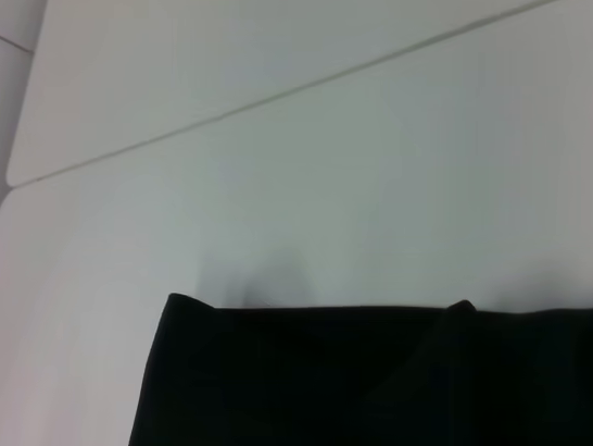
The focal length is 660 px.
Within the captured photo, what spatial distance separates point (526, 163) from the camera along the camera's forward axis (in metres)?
0.312

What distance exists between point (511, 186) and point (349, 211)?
9.9 centimetres

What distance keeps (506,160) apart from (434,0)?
0.388 feet

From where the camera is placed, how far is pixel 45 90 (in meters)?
0.760

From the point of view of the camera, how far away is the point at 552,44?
1.053ft

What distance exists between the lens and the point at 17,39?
2.720 feet

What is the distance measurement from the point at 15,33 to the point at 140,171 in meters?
0.395

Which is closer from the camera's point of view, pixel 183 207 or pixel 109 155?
pixel 183 207

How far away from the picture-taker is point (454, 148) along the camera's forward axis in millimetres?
343

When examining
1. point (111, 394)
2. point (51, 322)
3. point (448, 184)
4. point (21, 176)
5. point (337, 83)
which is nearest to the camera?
point (448, 184)

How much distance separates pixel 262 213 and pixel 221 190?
0.053 m

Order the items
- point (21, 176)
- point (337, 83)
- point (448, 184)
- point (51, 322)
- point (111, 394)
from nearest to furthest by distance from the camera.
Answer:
point (448, 184)
point (337, 83)
point (111, 394)
point (51, 322)
point (21, 176)

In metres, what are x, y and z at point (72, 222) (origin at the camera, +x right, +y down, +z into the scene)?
(-0.210, -0.001, 0.621)

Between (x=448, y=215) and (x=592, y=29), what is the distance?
109 millimetres

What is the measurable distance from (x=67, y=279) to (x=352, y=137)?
1.072 feet

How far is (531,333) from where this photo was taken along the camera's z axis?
275 mm

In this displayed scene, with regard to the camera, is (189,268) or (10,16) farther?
(10,16)

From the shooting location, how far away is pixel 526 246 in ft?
0.986

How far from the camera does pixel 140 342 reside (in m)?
0.489

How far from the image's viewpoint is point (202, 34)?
554 mm

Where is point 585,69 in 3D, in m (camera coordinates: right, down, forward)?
(0.133, -0.071, 0.305)

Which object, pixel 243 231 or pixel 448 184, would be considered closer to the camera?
pixel 448 184

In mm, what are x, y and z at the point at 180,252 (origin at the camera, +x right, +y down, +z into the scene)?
(-85, 22, 486)
